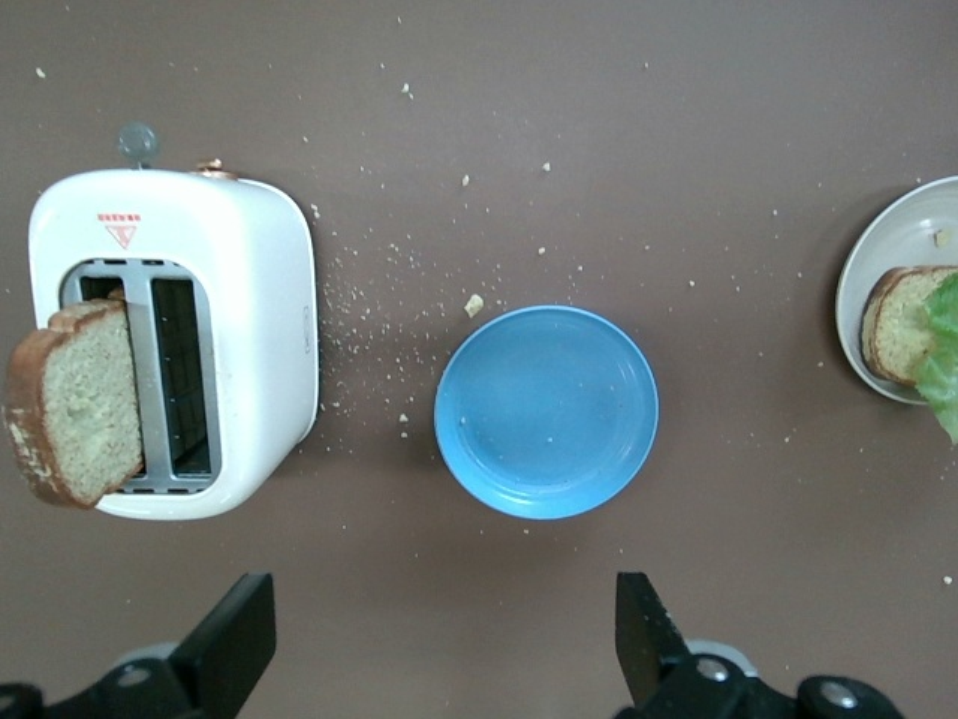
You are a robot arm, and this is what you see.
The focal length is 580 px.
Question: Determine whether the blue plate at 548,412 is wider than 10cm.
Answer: yes

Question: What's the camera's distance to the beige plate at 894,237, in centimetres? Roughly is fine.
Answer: 49

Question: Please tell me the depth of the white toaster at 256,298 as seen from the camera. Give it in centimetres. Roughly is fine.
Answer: 36

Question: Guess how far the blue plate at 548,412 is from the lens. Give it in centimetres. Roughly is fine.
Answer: 53

